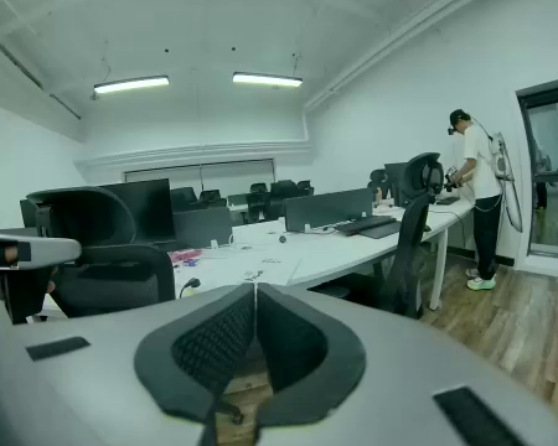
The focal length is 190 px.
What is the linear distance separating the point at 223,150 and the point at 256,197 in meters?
1.221

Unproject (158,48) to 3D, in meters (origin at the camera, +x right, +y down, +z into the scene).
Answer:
(-1.792, -2.590, 1.715)

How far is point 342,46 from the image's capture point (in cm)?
229.5

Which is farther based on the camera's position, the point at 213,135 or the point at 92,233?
the point at 213,135

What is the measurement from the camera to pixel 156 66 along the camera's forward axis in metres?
2.055

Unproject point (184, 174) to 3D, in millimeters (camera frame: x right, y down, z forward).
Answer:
(-2169, -1082, 3836)

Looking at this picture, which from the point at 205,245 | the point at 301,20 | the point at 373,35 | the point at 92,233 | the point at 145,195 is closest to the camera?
the point at 92,233

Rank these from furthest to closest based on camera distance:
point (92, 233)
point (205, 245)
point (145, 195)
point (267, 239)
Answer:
point (267, 239) → point (205, 245) → point (145, 195) → point (92, 233)

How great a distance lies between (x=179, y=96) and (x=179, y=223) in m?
3.576

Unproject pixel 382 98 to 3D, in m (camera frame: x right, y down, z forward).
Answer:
(1.676, -1.849, 2.357)

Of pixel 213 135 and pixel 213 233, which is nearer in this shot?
pixel 213 233

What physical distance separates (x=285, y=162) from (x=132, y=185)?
400.1cm

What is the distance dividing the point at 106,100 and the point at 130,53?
161.6 centimetres

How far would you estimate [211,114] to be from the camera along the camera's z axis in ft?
10.913

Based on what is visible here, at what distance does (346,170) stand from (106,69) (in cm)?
481.4

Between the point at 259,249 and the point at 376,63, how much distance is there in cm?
332.6

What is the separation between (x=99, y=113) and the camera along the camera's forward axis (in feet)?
8.039

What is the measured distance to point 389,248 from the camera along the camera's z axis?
877mm

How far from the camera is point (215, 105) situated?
10.842 feet

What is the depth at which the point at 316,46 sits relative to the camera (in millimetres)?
2295

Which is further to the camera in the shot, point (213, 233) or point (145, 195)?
point (213, 233)

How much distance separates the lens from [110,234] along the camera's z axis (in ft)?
1.161

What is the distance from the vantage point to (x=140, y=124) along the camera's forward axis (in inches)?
112.20
